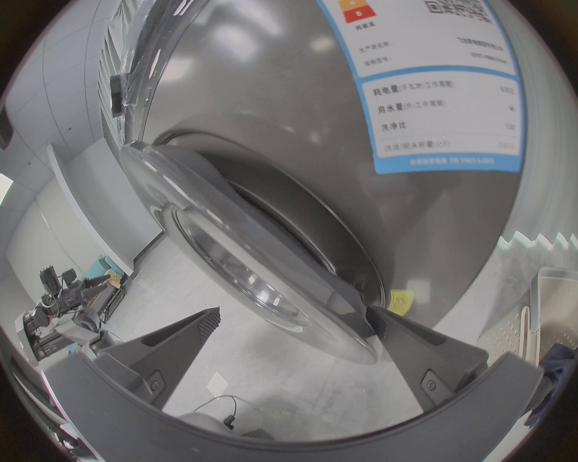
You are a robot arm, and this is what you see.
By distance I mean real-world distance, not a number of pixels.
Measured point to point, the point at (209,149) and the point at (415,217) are 145mm apart.
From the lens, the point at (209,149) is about 108mm away.
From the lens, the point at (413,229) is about 68mm away.
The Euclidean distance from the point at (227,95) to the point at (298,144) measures 49mm.
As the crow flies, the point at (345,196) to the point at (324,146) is 28mm.
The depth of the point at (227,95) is 64mm.
